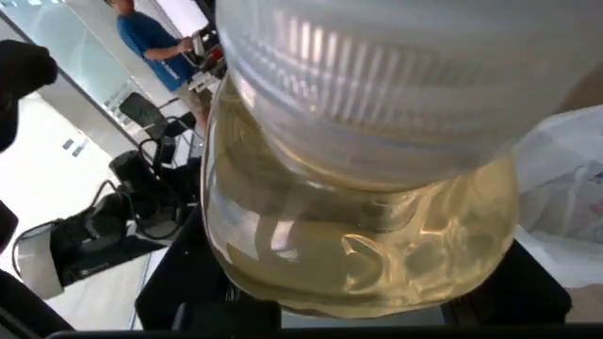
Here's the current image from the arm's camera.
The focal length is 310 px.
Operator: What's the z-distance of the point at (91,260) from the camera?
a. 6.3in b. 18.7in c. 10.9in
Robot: b.
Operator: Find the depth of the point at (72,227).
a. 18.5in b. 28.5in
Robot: a.
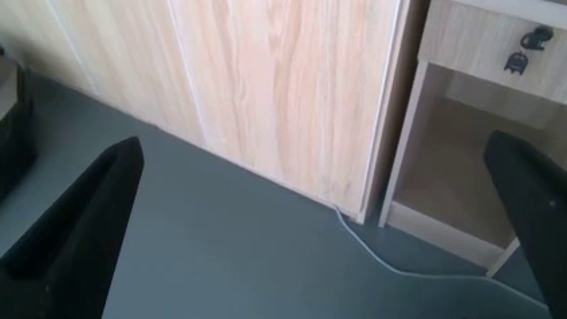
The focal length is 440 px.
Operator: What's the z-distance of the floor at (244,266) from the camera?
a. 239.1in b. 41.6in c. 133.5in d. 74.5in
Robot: b.
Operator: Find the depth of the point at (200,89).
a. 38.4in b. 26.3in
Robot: a.
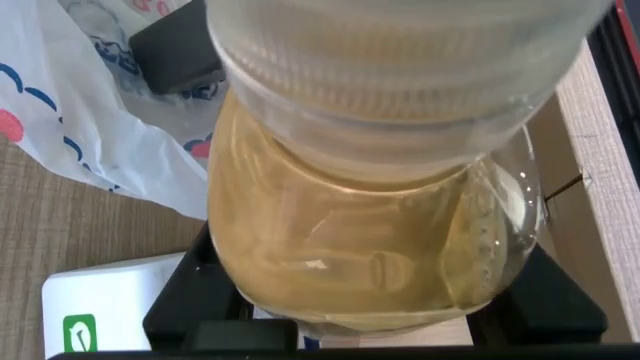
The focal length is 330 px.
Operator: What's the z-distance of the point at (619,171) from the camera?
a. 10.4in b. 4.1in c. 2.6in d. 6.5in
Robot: a.
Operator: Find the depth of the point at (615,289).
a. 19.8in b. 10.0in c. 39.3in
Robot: b.
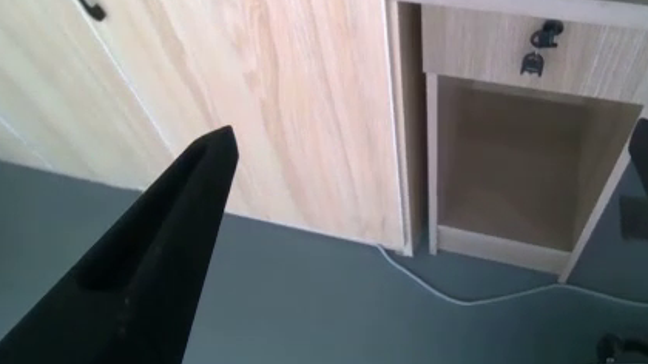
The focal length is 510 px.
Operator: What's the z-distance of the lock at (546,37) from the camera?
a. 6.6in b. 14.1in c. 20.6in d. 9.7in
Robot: c.
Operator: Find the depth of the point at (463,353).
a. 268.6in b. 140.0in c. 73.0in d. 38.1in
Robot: d.
